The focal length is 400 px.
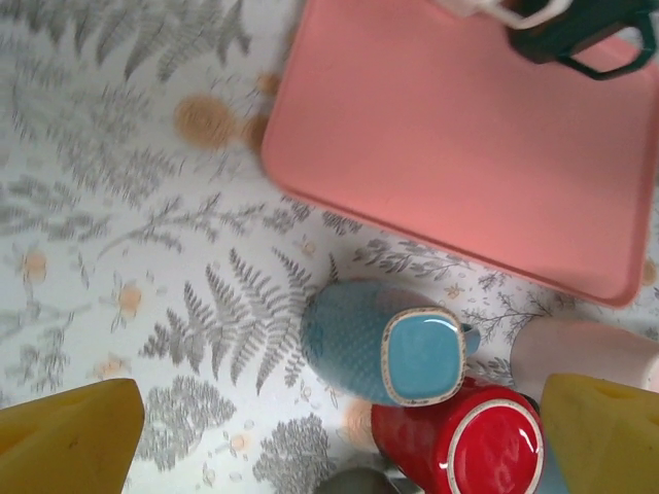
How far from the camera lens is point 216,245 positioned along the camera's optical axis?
10.93 inches

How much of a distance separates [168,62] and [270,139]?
0.087 m

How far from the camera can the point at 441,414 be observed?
0.782ft

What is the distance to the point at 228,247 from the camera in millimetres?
280

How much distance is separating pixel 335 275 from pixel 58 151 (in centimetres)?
20.0

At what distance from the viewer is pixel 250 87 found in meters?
0.293

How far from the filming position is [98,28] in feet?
0.865

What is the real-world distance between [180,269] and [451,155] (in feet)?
0.767

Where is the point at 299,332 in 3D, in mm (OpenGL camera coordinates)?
(-25, -62, -291)

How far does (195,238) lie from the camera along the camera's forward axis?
0.273m

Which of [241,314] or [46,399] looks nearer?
[46,399]

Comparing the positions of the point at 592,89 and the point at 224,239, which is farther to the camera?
the point at 592,89

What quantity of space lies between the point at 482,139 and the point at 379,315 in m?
0.220

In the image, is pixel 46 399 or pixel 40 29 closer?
pixel 46 399

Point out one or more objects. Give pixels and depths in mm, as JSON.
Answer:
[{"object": "red mug", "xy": [484, 444], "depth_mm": 235}, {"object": "pink tray", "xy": [463, 154], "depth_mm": 344}, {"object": "teal mug", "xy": [355, 341], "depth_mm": 216}]

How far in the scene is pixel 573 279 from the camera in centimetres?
37.3

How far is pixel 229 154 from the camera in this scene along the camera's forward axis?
0.285 meters

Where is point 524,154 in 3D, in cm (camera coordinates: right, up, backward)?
(17.5, 8.5, -36.5)
